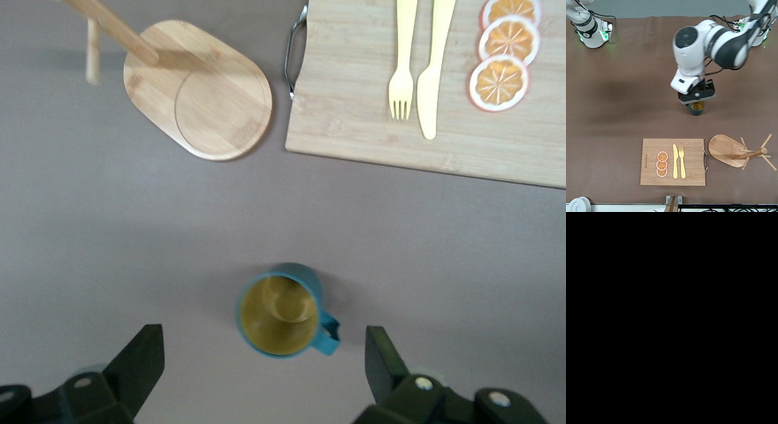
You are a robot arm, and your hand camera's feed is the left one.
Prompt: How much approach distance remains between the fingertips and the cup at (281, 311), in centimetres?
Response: 22.9

